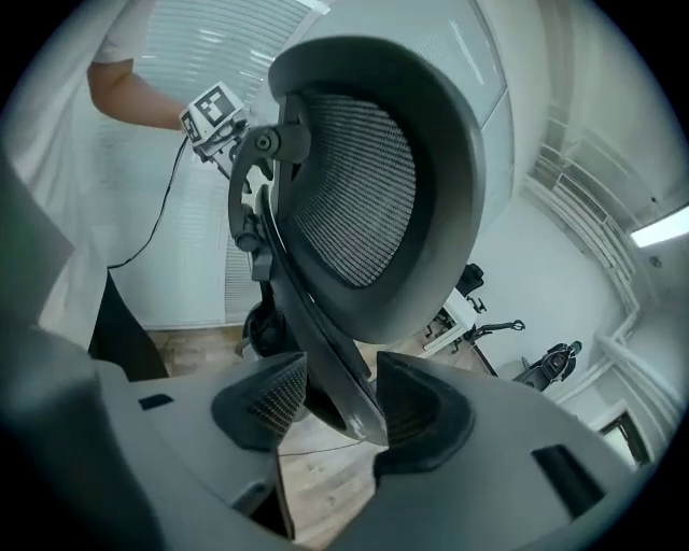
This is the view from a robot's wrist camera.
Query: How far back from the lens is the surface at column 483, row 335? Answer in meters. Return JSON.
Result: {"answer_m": 1.804}
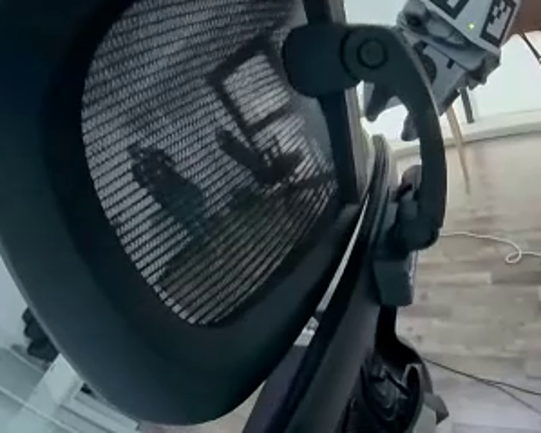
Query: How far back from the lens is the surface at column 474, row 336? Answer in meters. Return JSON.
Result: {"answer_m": 0.936}
